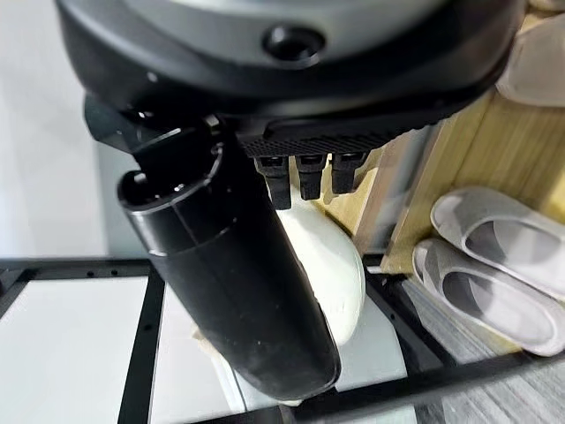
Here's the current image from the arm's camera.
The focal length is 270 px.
How far back from the lens is the surface at 315,338 in centimeters? Format: JSON
Answer:
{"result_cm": 8.2}
What is the distance between the camera and the surface at 483,144 in centimeters? Format: JSON
Answer:
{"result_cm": 43.1}
What depth does the camera see the surface at 552,63 at in centimeters? Format: JSON
Answer:
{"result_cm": 33.8}
Camera distance of the surface at 312,390 in centimeters? Format: JSON
Answer:
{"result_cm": 8.9}
What distance separates the surface at 335,29 from the camera in centimeters? Format: JSON
Answer:
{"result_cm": 4.2}
Say the depth of the surface at 476,173. (Unit: centimeters) Format: JSON
Answer:
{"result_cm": 44.0}
Could you tell me how far apart the surface at 476,173 and the surface at 315,338 really are in centimeters? Format: JSON
Answer:
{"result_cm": 48.7}
What is the depth value of the surface at 322,367 in centimeters? Format: JSON
Answer:
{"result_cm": 8.6}
